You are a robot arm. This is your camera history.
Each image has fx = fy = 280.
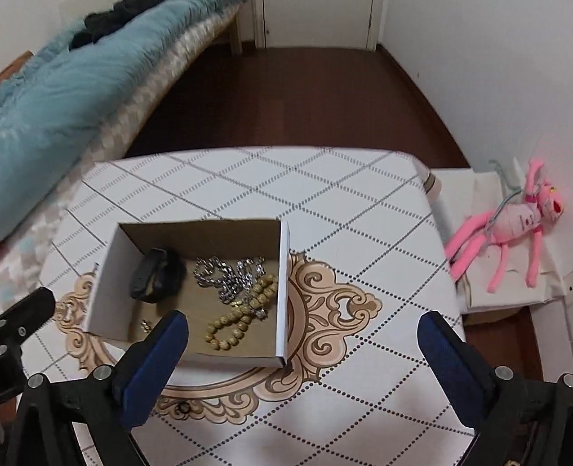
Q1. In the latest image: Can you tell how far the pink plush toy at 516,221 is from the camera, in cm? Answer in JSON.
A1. {"result_cm": 52.4}

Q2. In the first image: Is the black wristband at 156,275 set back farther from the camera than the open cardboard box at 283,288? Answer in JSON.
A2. {"result": true}

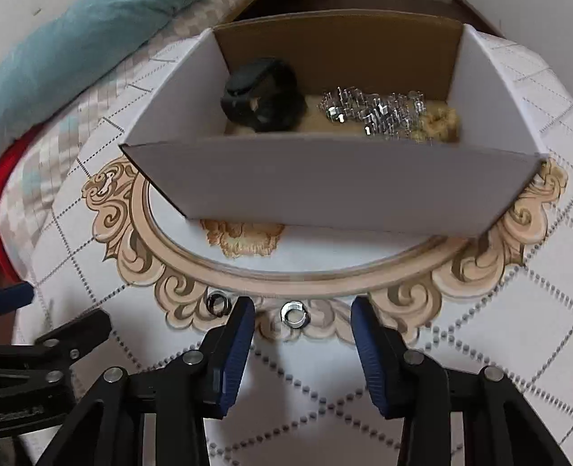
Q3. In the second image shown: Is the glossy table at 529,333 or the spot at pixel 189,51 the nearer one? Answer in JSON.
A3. {"result": "glossy table at 529,333"}

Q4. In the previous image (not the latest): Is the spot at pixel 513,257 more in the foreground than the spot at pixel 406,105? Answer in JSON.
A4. {"result": true}

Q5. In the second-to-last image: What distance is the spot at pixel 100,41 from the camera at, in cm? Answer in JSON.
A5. {"result_cm": 75.6}

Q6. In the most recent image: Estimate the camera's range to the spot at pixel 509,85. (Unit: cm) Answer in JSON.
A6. {"result_cm": 8.1}

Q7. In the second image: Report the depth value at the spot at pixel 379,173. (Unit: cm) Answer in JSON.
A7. {"result_cm": 9.7}

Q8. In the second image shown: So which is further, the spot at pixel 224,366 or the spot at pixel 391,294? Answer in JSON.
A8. {"result": "spot at pixel 391,294"}

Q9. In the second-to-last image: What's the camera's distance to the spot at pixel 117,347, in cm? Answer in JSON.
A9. {"result_cm": 22.8}

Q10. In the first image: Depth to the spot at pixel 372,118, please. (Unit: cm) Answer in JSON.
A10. {"result_cm": 121.2}

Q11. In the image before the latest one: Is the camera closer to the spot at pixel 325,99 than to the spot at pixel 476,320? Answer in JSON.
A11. {"result": false}

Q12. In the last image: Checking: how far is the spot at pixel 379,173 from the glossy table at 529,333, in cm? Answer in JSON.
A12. {"result_cm": 12.1}

